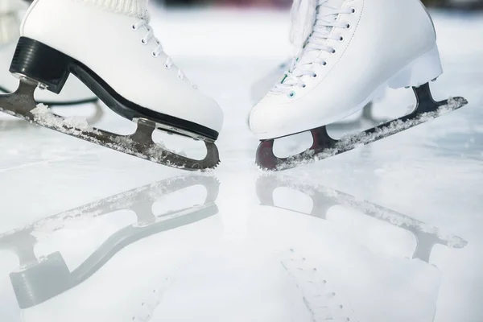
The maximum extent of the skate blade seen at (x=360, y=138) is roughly 267mm.
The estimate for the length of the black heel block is 66mm.
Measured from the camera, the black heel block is 961mm away.
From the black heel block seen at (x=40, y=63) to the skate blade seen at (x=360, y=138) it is 394mm.
